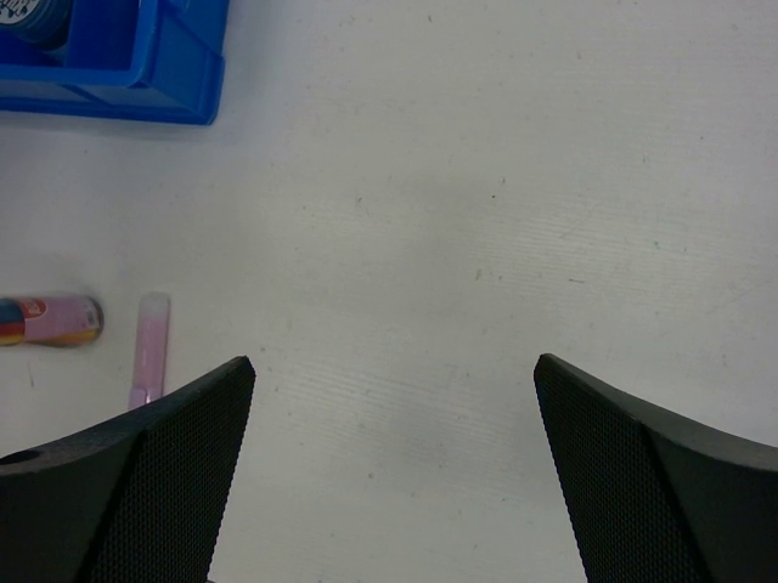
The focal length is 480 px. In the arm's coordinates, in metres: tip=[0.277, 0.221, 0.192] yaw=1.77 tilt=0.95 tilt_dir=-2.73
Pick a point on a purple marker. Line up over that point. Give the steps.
Purple marker: at (154, 304)
Where the gripper would land: (471, 337)
Error right in the picture ≈ -0.252 m
Error up in the picture ≈ 0.024 m
Picture right, in the arm's axes = (cos(yaw), sin(yaw)) = (cos(1.77), sin(1.77)) = (-0.198, 0.980)
Picture up, in the arm's axes = (-sin(yaw), cos(yaw)) = (-0.980, -0.198)
Move = error right × picture right + error up × picture up = -0.252 × (-0.198, 0.980) + 0.024 × (-0.980, -0.198) = (0.026, -0.252) m
Target = tip + move = (0.277, 0.221) + (0.026, -0.252) = (0.303, -0.031) m
Length of the move = √(0.026² + (-0.252)²) = 0.253 m
Lined up already (within 0.02 m)? 0.253 ≥ 0.02, so no
